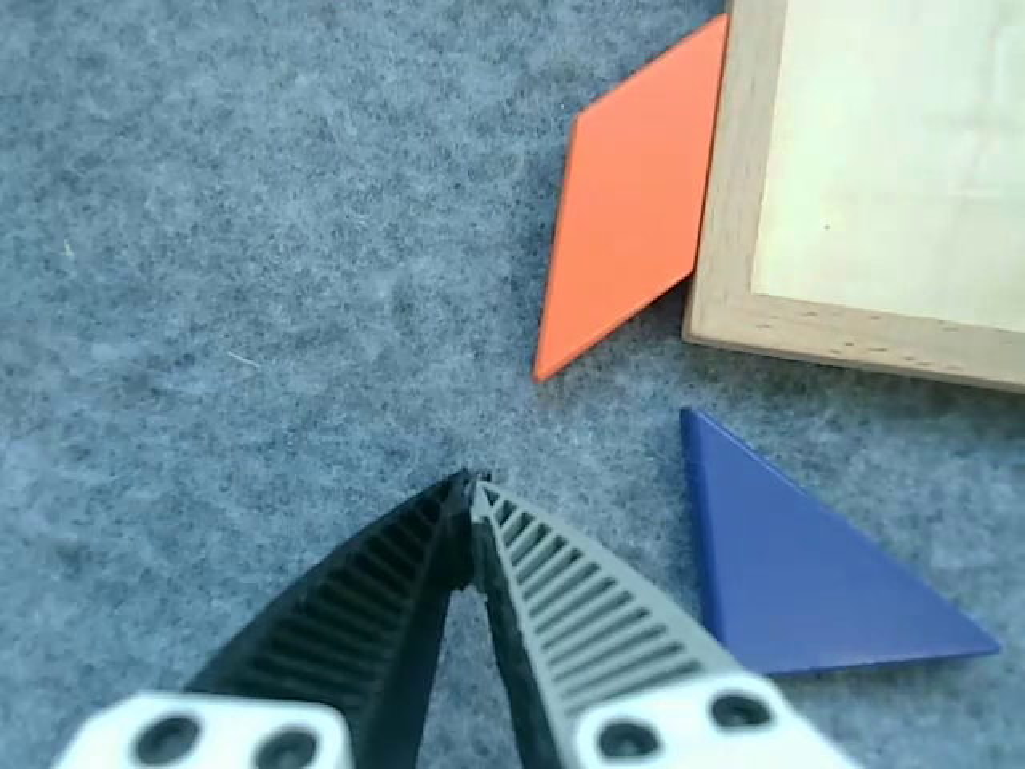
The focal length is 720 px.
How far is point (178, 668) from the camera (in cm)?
13.0
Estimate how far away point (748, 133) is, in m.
0.13
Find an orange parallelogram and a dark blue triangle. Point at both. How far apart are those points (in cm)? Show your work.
Orange parallelogram: pixel (631, 204), depth ≈ 12.5 cm
Dark blue triangle: pixel (803, 593), depth ≈ 12.0 cm
Offset across the image ≈ 7.1 cm
Depth offset = 12.5 - 12.0 = 0.5 cm
Total distance = sqrt(offset across the image^2 + depth offset^2) = sqrt(7.1^2 + 0.5^2) = 7.1 cm
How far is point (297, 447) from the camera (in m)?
0.13
